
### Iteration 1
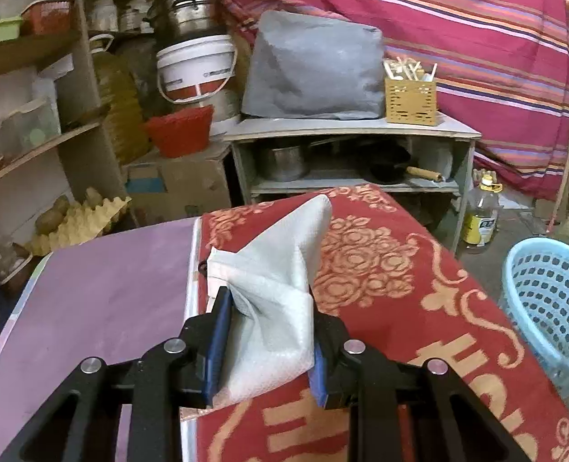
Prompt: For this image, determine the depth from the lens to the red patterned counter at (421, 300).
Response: approx. 28.0 cm

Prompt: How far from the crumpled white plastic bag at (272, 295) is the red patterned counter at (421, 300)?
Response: approx. 24.9 cm

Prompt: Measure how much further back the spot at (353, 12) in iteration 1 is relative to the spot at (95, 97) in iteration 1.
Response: approx. 19.7 cm


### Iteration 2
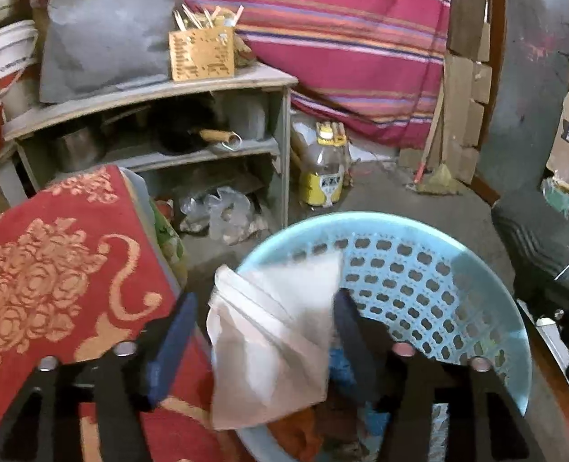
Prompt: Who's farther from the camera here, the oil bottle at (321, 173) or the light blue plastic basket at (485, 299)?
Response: the oil bottle

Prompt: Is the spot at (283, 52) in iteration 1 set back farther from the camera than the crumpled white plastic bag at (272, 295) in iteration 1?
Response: yep

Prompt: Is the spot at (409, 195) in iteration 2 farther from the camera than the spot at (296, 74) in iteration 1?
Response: yep

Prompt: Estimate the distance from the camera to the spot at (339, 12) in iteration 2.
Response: approx. 79.6 cm

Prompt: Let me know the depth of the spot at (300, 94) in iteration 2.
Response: approx. 102.9 cm

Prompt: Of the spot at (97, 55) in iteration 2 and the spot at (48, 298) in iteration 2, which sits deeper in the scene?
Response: the spot at (97, 55) in iteration 2

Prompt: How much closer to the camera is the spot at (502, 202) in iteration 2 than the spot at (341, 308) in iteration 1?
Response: 16.3 cm

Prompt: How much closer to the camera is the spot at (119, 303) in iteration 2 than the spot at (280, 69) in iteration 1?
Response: 58.1 cm

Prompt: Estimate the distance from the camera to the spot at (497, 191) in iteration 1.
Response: approx. 86.3 cm

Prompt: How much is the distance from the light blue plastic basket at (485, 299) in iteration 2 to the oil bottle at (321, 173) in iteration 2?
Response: approx. 83.7 cm

